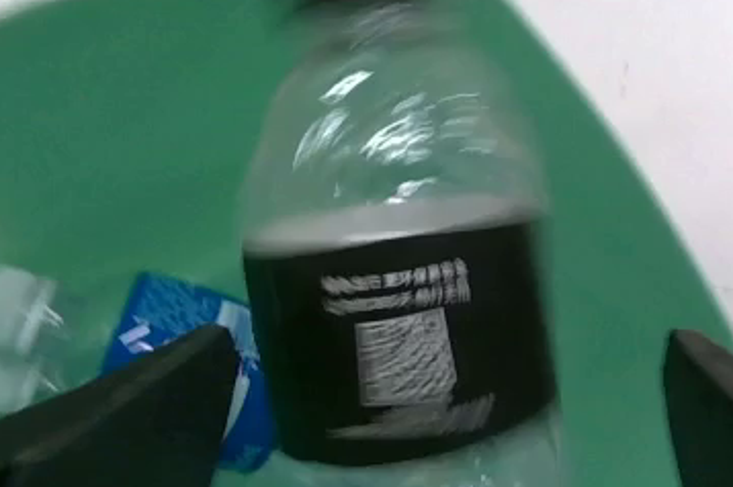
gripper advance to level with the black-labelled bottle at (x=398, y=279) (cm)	0.6
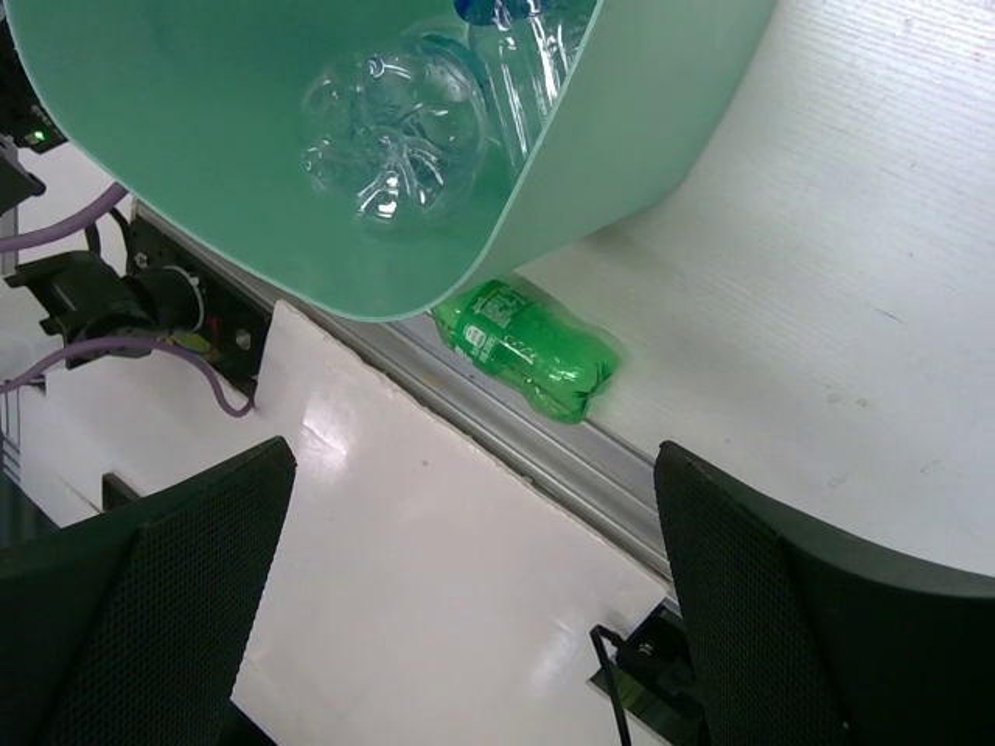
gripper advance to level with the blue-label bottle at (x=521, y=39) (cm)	20.9
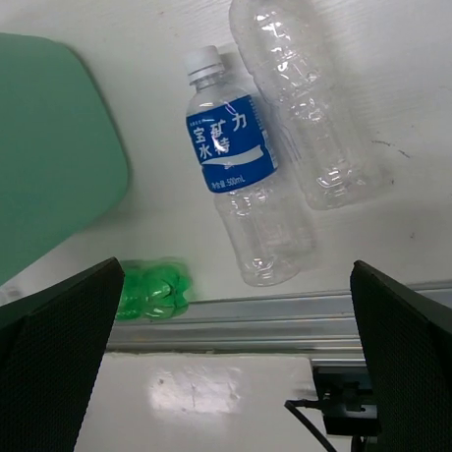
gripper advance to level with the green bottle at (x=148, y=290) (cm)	12.1
